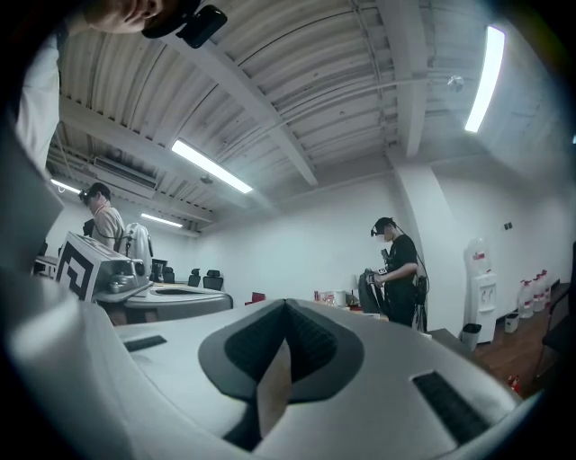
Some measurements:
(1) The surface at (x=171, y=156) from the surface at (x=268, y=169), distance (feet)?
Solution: 5.2 feet
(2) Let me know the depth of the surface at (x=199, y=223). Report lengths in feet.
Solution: 13.7 feet
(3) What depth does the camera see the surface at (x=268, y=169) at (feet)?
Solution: 7.2 feet
